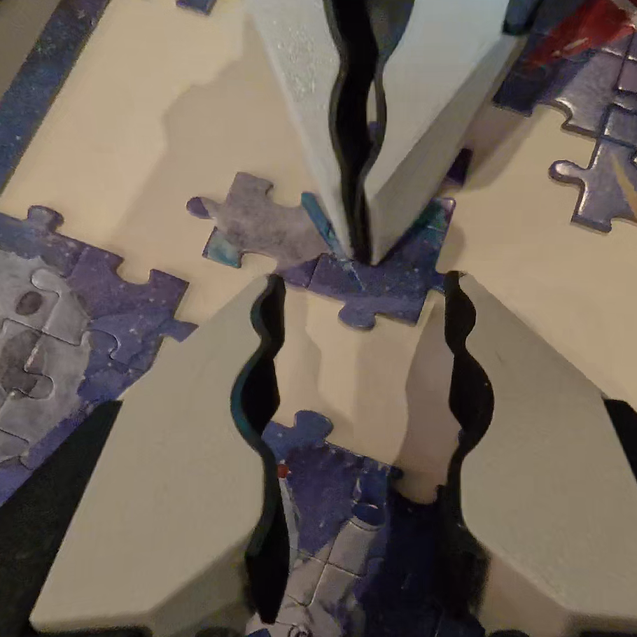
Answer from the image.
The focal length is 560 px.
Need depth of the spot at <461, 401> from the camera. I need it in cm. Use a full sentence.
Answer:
The spot at <461, 401> is at a depth of 11.0cm.
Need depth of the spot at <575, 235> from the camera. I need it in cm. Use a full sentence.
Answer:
The spot at <575, 235> is at a depth of 15.2cm.
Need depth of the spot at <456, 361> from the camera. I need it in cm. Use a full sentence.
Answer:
The spot at <456, 361> is at a depth of 13.5cm.
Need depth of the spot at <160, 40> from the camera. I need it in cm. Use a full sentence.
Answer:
The spot at <160, 40> is at a depth of 18.4cm.
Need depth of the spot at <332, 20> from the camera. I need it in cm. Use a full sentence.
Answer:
The spot at <332, 20> is at a depth of 11.8cm.
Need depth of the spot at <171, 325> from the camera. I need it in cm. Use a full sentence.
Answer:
The spot at <171, 325> is at a depth of 15.8cm.
